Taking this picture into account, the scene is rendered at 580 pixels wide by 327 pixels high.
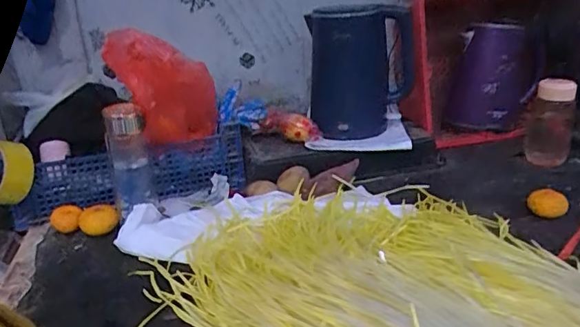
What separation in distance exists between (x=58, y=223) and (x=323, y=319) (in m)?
0.52

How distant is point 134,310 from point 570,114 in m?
0.76

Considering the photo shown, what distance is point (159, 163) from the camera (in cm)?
86.3

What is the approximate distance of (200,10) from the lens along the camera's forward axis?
1.11m

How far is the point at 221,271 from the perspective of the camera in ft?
2.15

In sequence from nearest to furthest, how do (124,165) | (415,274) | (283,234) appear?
(415,274), (283,234), (124,165)

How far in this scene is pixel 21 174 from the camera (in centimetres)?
78.8

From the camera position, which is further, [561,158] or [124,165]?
[561,158]

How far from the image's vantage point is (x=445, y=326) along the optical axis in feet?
1.55

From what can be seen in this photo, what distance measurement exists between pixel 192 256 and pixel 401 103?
848 millimetres

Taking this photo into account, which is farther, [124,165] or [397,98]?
[397,98]

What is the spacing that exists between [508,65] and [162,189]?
0.70 metres

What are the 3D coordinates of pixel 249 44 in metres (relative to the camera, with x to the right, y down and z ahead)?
(-0.093, -0.273, 1.177)

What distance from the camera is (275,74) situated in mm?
1229

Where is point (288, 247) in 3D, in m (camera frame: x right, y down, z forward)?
(-0.001, 0.112, 0.683)

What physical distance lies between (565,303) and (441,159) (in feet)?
1.67

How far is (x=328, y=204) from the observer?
2.578ft

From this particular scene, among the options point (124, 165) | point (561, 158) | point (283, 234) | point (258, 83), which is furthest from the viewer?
point (258, 83)

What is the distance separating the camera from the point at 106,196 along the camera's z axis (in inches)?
32.75

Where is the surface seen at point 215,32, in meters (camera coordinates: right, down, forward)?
(-0.167, -0.294, 1.146)

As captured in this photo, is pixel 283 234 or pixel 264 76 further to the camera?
pixel 264 76

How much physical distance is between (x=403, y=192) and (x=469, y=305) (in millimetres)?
371

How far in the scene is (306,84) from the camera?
50.43 inches
